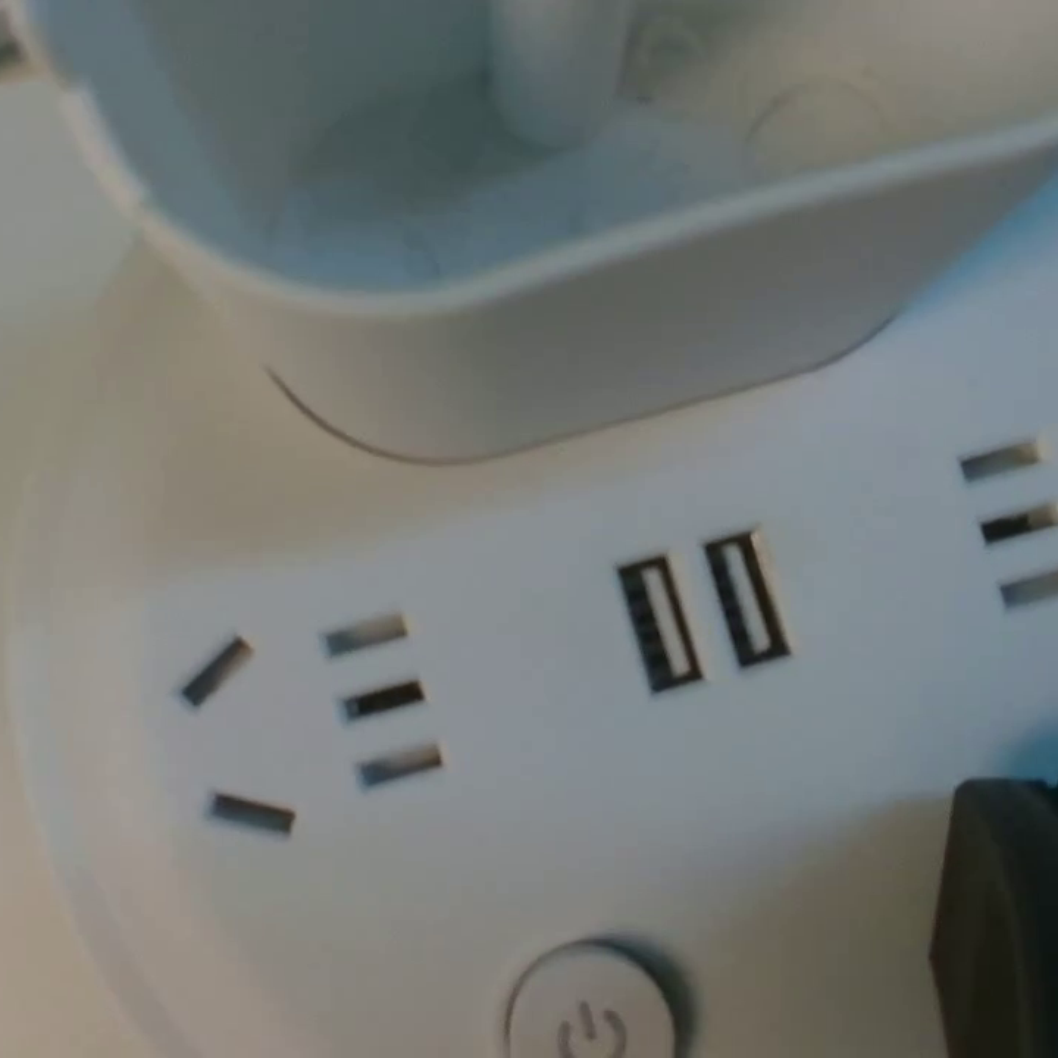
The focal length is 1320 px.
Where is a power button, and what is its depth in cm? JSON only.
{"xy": [592, 1011], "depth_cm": 12.7}
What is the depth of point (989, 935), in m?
0.102
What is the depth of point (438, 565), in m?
0.145
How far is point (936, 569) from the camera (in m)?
0.146
